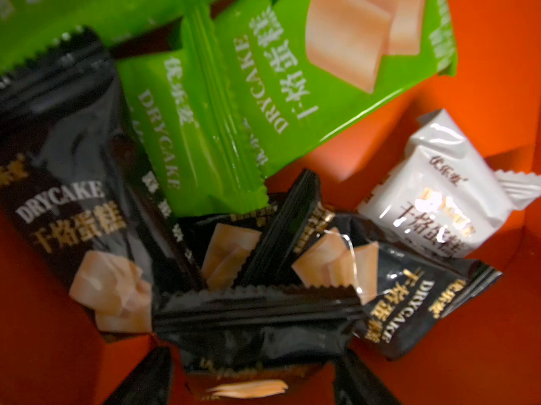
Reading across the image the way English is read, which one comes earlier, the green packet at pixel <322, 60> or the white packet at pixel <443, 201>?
the green packet
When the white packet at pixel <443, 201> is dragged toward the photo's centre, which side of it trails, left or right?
right
